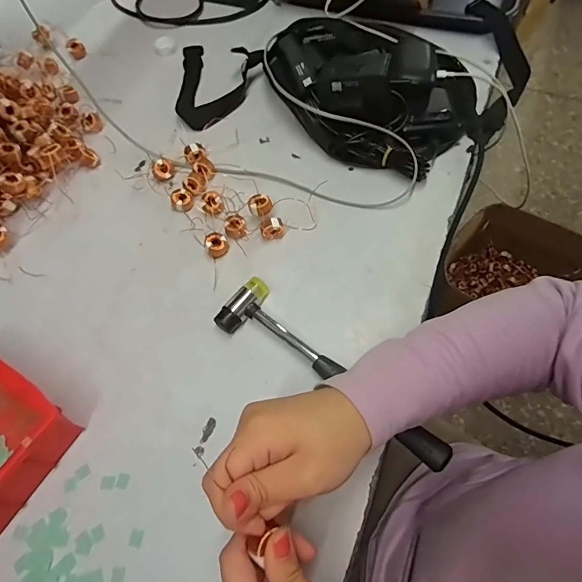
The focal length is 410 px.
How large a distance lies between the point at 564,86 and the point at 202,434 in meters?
1.887

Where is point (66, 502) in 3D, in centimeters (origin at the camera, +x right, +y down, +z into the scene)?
(-19.0, 18.0, 34.5)

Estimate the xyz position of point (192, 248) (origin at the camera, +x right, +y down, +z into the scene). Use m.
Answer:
(-0.108, -0.047, 0.449)

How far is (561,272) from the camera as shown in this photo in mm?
991

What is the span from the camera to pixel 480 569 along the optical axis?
0.274 metres

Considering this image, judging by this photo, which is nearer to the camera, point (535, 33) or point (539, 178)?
point (539, 178)

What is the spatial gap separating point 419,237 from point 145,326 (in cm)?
30.4

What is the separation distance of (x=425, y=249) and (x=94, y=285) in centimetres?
35.6

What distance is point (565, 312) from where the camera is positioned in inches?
12.08

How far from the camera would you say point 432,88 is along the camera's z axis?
477mm

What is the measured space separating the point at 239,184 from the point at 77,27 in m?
0.430

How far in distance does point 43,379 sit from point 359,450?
316 millimetres

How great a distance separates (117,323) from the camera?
0.417 m

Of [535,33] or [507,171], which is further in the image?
[535,33]

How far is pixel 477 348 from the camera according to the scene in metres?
0.294

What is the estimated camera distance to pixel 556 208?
1.305 meters

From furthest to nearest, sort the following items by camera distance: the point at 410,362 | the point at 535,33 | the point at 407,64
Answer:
1. the point at 535,33
2. the point at 407,64
3. the point at 410,362

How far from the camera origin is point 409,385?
0.276 metres

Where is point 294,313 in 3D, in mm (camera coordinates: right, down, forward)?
(4, 22, 410)

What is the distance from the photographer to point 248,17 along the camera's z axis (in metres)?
0.644

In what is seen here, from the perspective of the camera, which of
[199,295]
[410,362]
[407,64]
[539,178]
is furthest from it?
[539,178]

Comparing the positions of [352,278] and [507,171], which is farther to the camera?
[507,171]

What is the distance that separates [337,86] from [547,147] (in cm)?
126.4
